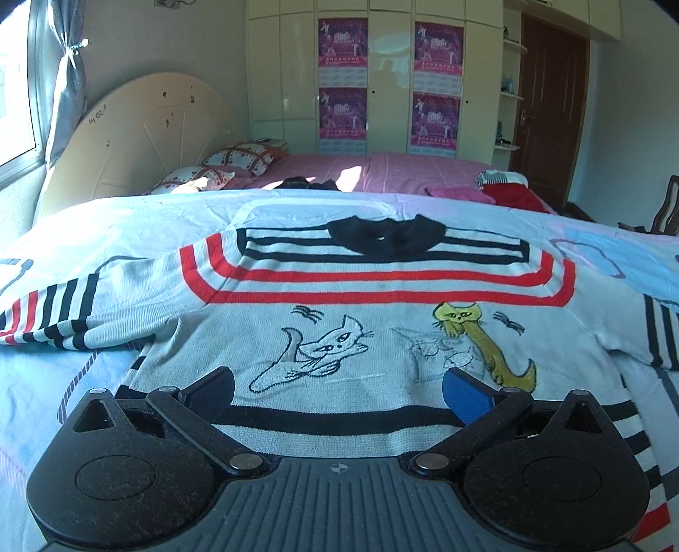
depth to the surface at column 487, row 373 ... 22 cm
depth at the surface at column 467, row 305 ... 29 cm
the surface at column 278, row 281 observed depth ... 32 cm
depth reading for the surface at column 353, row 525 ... 5 cm
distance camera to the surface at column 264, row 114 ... 231 cm
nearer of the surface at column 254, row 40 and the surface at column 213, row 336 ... the surface at column 213, row 336
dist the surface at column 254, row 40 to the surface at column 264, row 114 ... 69 cm
